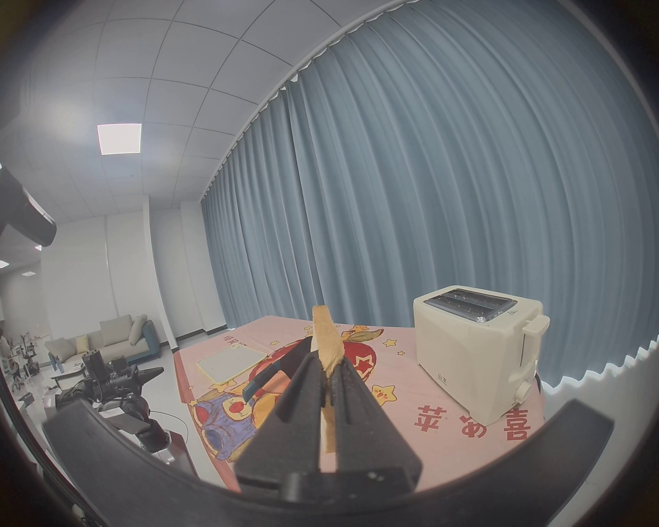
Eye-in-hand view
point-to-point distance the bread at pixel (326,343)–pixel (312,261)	1.33 metres
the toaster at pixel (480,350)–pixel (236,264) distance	2.72 metres
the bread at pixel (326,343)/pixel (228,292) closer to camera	The bread at pixel (326,343)
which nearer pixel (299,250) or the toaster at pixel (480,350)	The toaster at pixel (480,350)
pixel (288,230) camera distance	1.51 metres
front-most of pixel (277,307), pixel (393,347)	Pixel (393,347)
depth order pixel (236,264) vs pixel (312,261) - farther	Pixel (236,264)
